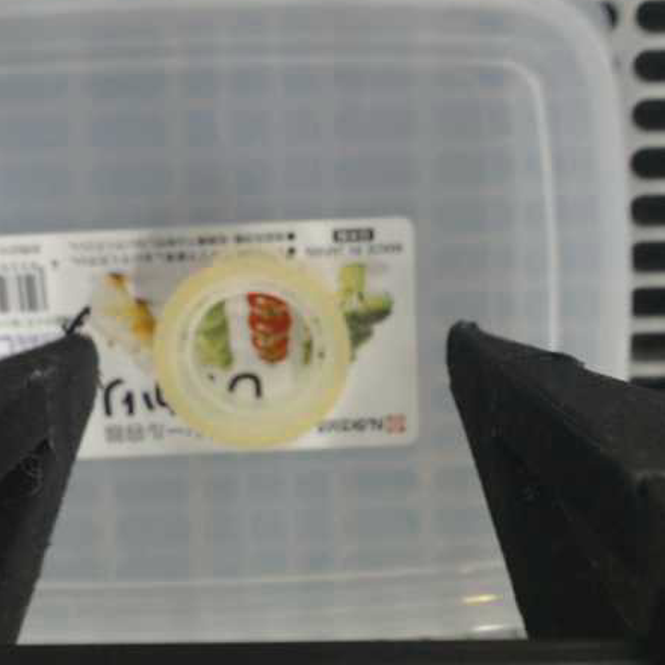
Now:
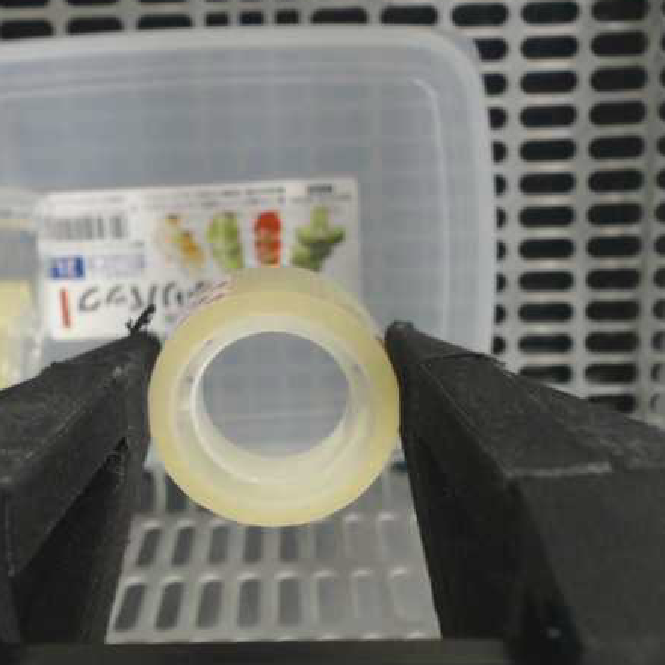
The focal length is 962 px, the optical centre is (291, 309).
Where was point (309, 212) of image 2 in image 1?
[335, 270]
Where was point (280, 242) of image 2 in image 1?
[289, 317]
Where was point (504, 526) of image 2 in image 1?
on the gripper
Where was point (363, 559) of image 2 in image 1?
out of view
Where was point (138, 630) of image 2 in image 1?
out of view
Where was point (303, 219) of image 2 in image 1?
[326, 282]
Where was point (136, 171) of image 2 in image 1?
[59, 204]
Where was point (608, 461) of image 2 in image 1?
on the gripper
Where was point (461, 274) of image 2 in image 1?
hidden
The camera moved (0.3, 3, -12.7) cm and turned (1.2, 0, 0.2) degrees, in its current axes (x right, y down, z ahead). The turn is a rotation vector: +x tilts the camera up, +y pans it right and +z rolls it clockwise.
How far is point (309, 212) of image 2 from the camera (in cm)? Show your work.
Same point in image 1: (335, 270)
Lens distortion: small
Corrected for the turn = (335, 270) rotated by (-1.2, 0, -0.2) degrees = (335, 290)
Parallax in y = 290 − 212 = 78 px
Pixels from centre = 290 − 309 = -19 px
Depth = (focal length × move down − pixels from centre × move ahead) / parallax = (962 × 3 − (-19) × (-12.7)) / 78 = (2886 − 241.3) / 78 = 2644.7 / 78 = 33.9 cm
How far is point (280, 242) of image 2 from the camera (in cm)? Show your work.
Same point in image 1: (289, 317)
Lens distortion: small
Corrected for the turn = (289, 317) rotated by (-1.2, 0, -0.2) degrees = (289, 337)
Parallax in y = 337 − 242 = 95 px
Pixels from centre = 337 − 309 = 28 px
Depth = (focal length × move down − pixels from centre × move ahead) / parallax = (962 × 3 − 28 × (-12.7)) / 95 = (2886 − (-355.6)) / 95 = 3241.6 / 95 = 34.1 cm
